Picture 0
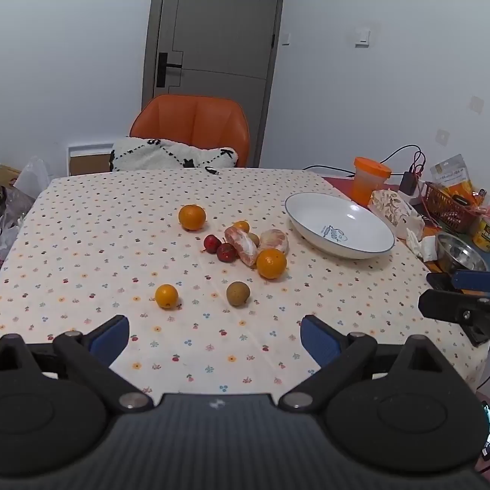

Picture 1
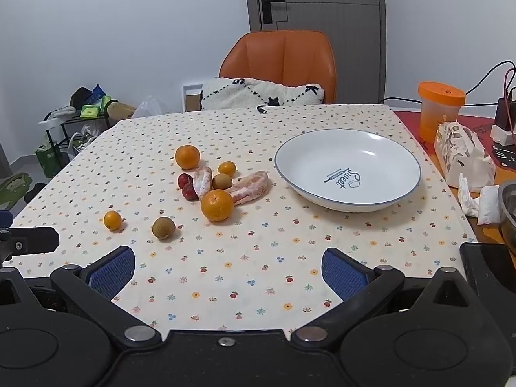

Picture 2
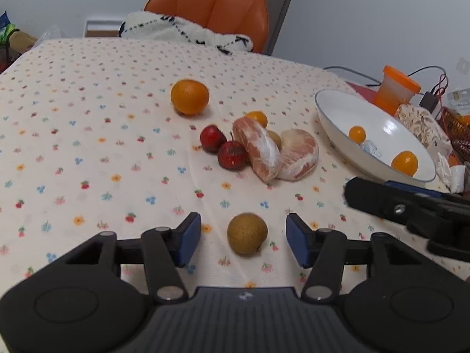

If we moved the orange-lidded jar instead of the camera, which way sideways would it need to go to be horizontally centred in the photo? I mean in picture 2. left
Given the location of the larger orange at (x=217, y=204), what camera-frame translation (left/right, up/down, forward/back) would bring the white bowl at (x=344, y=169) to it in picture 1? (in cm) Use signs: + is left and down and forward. [18.5, 4.2, -6.8]
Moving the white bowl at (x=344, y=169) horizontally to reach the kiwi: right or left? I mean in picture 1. left
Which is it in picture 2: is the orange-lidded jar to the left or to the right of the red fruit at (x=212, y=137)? right
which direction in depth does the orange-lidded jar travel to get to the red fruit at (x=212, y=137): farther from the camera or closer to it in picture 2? closer
